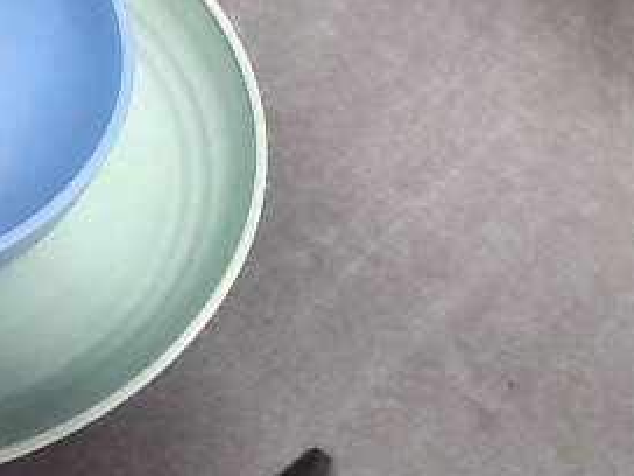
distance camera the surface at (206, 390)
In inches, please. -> The camera is 12.6 inches from the surface at (206, 390).
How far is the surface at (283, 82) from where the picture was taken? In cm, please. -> Maybe 37.1 centimetres.
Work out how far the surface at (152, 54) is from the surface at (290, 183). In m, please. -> It's about 0.061 metres.
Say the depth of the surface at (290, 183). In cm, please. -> Somewhere near 35.6 centimetres.
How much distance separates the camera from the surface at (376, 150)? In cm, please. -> It's 36.8 centimetres away.
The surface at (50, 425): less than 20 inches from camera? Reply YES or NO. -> YES
